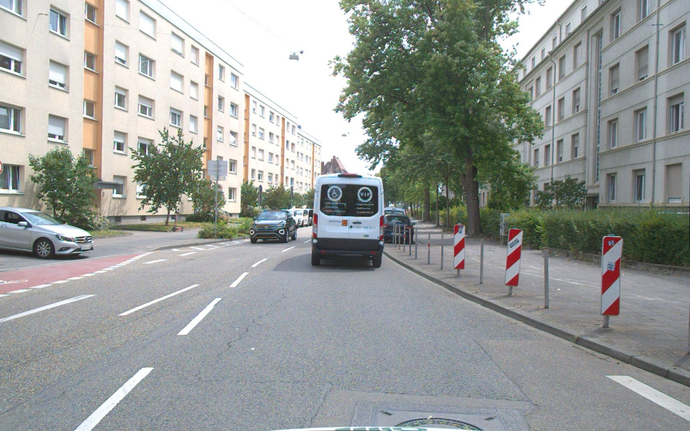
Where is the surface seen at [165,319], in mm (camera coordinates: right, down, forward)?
(-2589, 1424, 8094)

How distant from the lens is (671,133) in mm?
27241

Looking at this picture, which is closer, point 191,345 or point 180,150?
point 191,345

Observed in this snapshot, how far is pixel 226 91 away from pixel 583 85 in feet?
110

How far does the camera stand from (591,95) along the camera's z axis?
3815 cm

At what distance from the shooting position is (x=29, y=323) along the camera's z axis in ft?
25.6

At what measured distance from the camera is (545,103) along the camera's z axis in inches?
1904

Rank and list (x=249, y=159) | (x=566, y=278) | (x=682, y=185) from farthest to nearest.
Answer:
(x=249, y=159), (x=682, y=185), (x=566, y=278)

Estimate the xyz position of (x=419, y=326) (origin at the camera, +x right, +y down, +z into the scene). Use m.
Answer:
(0.94, 1.50, 7.95)

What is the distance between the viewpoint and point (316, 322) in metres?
7.95

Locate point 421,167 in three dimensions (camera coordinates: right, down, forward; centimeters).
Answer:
(528, -315, 4349)

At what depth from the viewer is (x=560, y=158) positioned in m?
44.9

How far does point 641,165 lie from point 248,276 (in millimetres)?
24290

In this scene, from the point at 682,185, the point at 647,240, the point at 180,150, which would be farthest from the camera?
the point at 180,150

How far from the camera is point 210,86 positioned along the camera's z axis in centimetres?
5384

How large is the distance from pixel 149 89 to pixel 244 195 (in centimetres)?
2500

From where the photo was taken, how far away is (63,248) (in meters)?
18.3

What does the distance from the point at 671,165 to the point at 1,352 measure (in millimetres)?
28333

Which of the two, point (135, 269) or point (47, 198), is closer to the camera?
point (135, 269)

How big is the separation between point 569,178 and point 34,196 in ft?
112

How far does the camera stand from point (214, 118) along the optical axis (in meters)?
54.4

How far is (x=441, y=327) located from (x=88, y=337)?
451 centimetres
